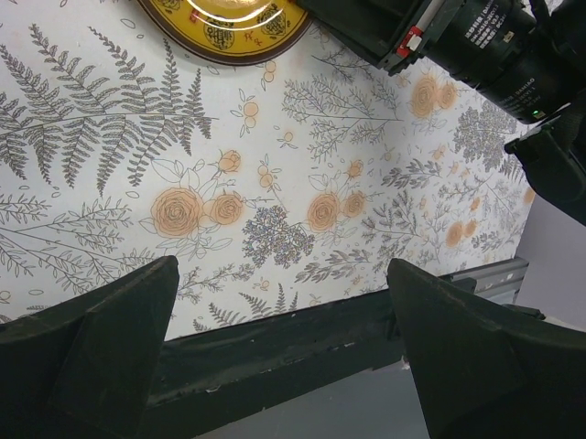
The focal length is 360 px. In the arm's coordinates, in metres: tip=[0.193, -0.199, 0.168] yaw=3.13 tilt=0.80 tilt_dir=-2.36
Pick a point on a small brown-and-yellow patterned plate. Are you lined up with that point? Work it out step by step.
Small brown-and-yellow patterned plate: pixel (234, 32)
Where the gripper would land, going straight down: (164, 191)
Error right in the picture ≈ 0.056 m
Error up in the picture ≈ 0.109 m
Picture right, in the arm's axes = (cos(yaw), sin(yaw)) = (cos(3.13), sin(3.13)) = (-1.000, 0.012)
Picture up, in the arm's axes = (-sin(yaw), cos(yaw)) = (-0.012, -1.000)
Move = error right · picture right + error up · picture up = 0.056 · (-1.000, 0.012) + 0.109 · (-0.012, -1.000) = (-0.057, -0.108) m
New position = tip + move = (0.193, -0.199) + (-0.057, -0.108) = (0.136, -0.307) m
Length of the move = √((-0.057)² + (-0.108)²) = 0.122 m
Lined up (within 0.02 m)? 0.122 ≥ 0.02, so no
